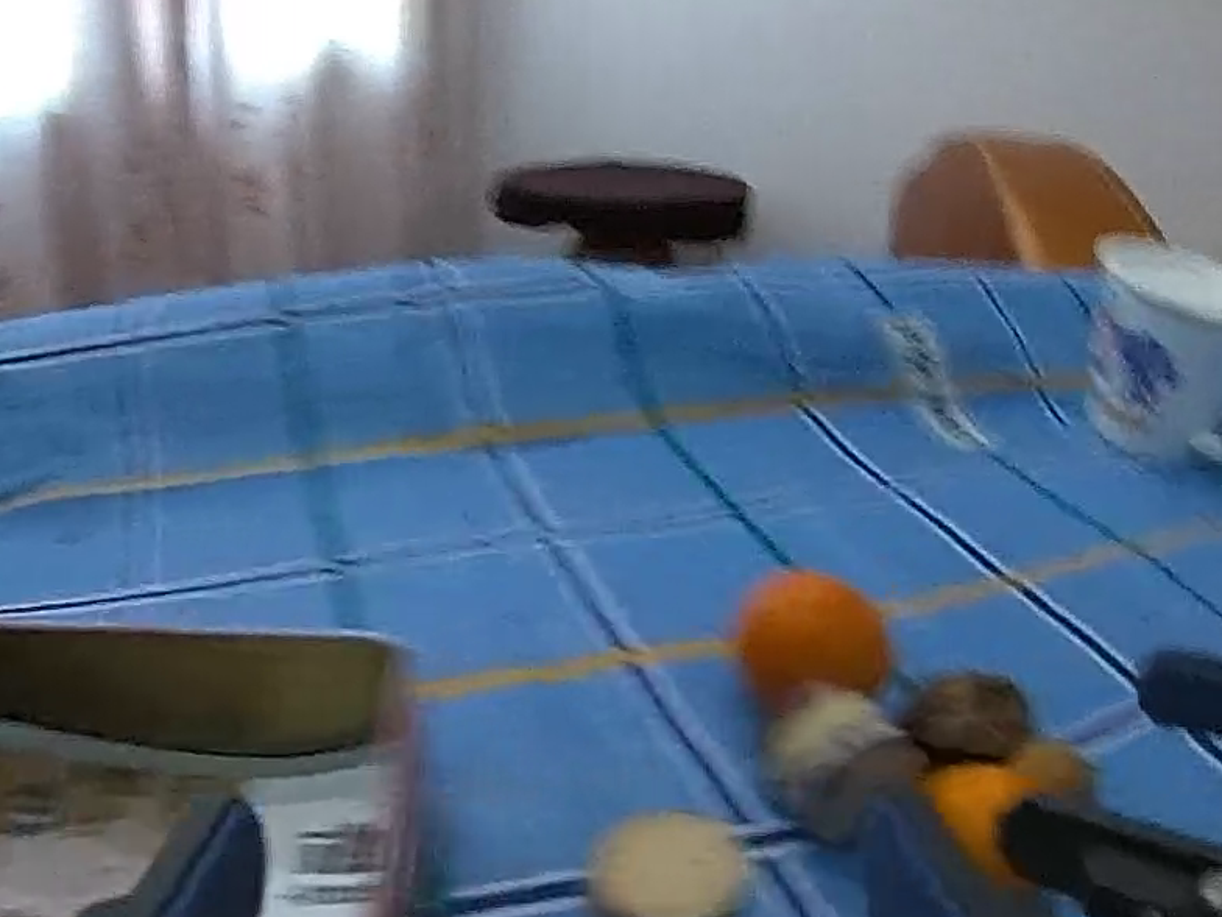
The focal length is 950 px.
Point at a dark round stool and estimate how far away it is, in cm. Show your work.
Location: (628, 211)
Endpoints: (492, 200), (746, 220)
Apparent span = sqrt((746 - 492)^2 + (220 - 200)^2) = 255 px
Real span ≈ 57.0 cm
Depth = focal length * real span / apparent span = 950 * 57.0 / 255 = 212.4 cm
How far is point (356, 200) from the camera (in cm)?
198.1
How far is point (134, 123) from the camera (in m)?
1.193
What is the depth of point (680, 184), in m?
2.096
